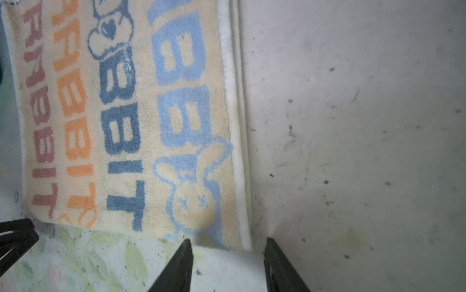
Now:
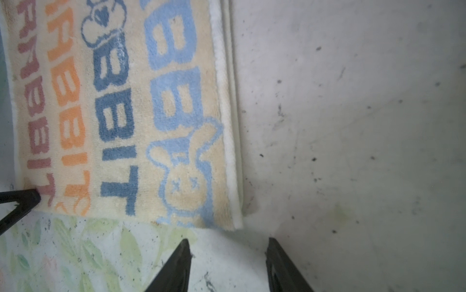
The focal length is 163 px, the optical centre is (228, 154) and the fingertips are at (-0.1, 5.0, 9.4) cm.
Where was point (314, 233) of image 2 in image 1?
[325, 257]
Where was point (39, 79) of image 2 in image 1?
[45, 89]
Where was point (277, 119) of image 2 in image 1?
[287, 139]
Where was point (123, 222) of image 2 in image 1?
[129, 236]
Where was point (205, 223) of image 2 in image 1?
[213, 244]
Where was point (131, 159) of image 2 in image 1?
[137, 174]
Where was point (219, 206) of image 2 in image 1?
[228, 227]
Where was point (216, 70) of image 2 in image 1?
[225, 89]
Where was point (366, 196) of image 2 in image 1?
[381, 222]
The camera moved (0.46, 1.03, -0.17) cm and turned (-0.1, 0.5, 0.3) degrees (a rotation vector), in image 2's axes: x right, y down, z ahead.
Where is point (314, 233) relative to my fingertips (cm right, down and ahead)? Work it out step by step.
In image 1: (325, 257)
Lens distortion: small, but non-square pixels can throw off triangulation
Estimated depth ≈ 8.8 cm
Right of the camera ≈ 4.6 cm
Down from the camera ≈ 4.0 cm
Offset = (right, down, depth) - fingertips = (4.6, 4.0, 8.8) - (-0.1, 5.0, 9.4) = (4.7, -1.0, -0.6) cm
Between the fingers? maybe
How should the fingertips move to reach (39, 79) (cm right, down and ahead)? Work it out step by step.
In image 1: (45, 89)
Lens distortion: small, but non-square pixels can throw off triangulation
Estimated depth ≈ 17.4 cm
Right of the camera ≈ -20.1 cm
Down from the camera ≈ -7.5 cm
Offset = (right, down, depth) - fingertips = (-20.1, -7.5, 17.4) - (-0.1, 5.0, 9.4) = (-20.0, -12.5, 8.0) cm
Between the fingers? no
